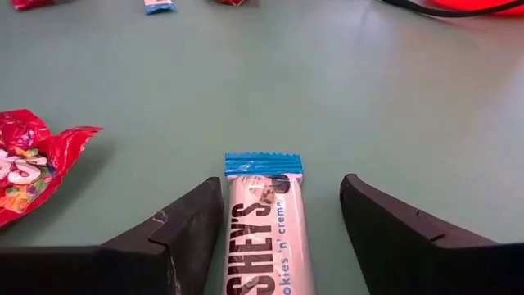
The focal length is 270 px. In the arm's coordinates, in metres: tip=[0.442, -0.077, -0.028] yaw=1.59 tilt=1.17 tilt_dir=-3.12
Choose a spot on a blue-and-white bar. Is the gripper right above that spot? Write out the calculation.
Blue-and-white bar: pixel (264, 225)
Spot straight below the gripper: (286, 192)
Error right in the picture ~ -0.009 m
Error up in the picture ~ -0.017 m
Picture right, in the arm's axes = (cos(yaw), sin(yaw)) = (cos(1.59), sin(1.59)) = (-0.019, 1.000)
Picture up, in the arm's axes = (-sin(yaw), cos(yaw)) = (-1.000, -0.019)
Move = error right * picture right + error up * picture up = -0.009 * (-0.019, 1.000) + (-0.017) * (-1.000, -0.019) = (0.017, -0.009) m
New position = tip + move = (0.442, -0.077) + (0.017, -0.009) = (0.459, -0.086) m
Length of the move = sqrt(0.017**2 + (-0.009)**2) = 0.019 m
Lined up (within 0.02 m)? 0.019 < 0.02, so yes
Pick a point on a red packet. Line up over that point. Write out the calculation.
Red packet: pixel (29, 164)
Spot straight below the gripper: (286, 192)
Error right in the picture ~ -0.102 m
Error up in the picture ~ 0.005 m
Picture right, in the arm's axes = (cos(yaw), sin(yaw)) = (cos(1.59), sin(1.59)) = (-0.019, 1.000)
Picture up, in the arm's axes = (-sin(yaw), cos(yaw)) = (-1.000, -0.019)
Move = error right * picture right + error up * picture up = -0.102 * (-0.019, 1.000) + 0.005 * (-1.000, -0.019) = (-0.003, -0.102) m
New position = tip + move = (0.442, -0.077) + (-0.003, -0.102) = (0.439, -0.179) m
Length of the move = sqrt((-0.003)**2 + (-0.102)**2) = 0.102 m
Already lined up (within 0.02 m)? 0.102 >= 0.02, so no
